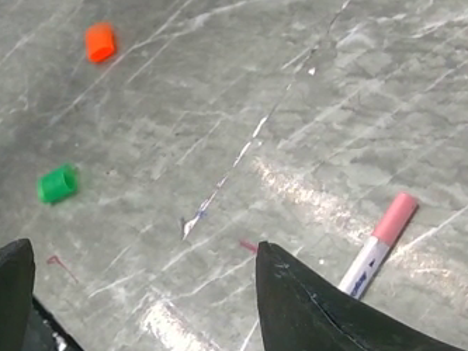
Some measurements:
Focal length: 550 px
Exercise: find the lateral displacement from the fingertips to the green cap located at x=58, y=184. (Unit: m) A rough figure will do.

left 0.08

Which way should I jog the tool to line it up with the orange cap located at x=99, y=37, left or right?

left

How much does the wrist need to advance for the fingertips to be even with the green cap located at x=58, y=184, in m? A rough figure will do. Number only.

0.21

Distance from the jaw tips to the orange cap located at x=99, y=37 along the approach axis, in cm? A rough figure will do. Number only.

35

